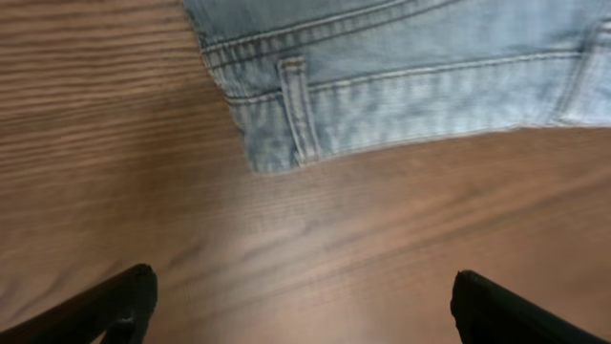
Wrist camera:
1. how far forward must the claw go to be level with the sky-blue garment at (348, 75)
About 8.5 cm
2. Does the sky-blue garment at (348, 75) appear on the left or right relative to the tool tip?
Right
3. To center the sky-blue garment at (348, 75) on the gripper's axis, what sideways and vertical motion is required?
2.1 cm to the right; 4.8 cm up
